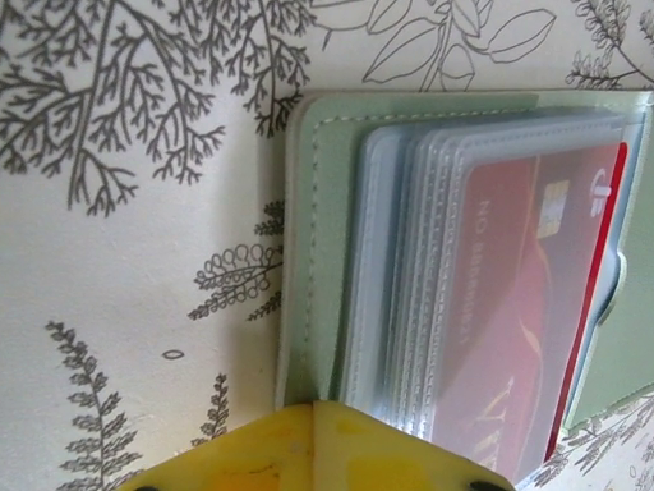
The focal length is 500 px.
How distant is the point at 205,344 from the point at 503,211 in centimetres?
5.8

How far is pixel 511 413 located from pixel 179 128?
10.0 cm

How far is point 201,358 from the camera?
79mm

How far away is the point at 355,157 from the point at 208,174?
2.4cm

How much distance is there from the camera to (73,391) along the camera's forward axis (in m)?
0.068

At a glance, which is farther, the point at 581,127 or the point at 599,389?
the point at 599,389

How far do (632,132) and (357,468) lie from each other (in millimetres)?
111

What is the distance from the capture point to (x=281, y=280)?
0.275 feet

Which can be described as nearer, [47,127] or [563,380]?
[47,127]

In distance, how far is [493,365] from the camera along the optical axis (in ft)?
0.350

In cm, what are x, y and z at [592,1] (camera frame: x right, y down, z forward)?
(5.7, -5.3, 10.9)

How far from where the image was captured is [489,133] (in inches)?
3.37

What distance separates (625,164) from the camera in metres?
0.130

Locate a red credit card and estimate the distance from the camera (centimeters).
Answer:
(517, 310), 10.6 centimeters

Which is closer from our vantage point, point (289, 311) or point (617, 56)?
point (289, 311)

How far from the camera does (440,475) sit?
66 mm

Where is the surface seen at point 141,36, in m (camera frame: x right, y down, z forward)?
(-0.023, -0.026, 0.060)

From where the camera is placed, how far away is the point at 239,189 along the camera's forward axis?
74mm
